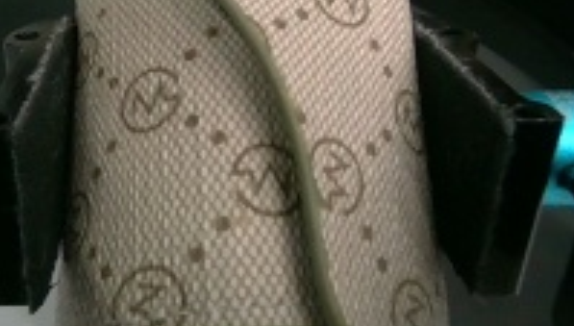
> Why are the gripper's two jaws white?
The gripper's jaws are black, not white.
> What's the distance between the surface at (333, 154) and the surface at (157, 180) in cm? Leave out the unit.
2.4
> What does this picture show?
A beige, textured item with a printed logo pattern and a curving green strip down its front sits between two black gripper jaws.
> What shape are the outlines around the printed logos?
Round, like circles
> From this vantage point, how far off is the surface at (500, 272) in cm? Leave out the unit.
9.3
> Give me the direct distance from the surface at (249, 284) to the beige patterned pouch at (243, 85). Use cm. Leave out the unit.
2.6
